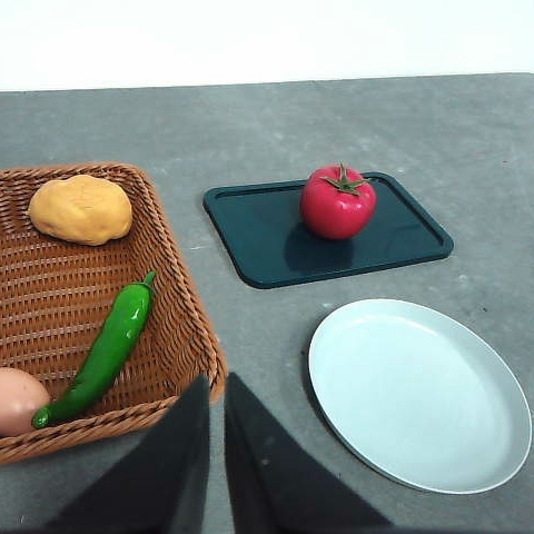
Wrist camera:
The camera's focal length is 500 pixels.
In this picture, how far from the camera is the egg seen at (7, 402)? 33.7 cm
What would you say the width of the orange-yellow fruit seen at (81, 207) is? 6.3 cm
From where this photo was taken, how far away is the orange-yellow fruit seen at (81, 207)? 46.0 cm
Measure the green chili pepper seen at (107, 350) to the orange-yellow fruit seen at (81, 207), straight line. 14.5 cm
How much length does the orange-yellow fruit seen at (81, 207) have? 9.2 cm
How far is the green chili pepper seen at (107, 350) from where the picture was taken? 38.5 cm
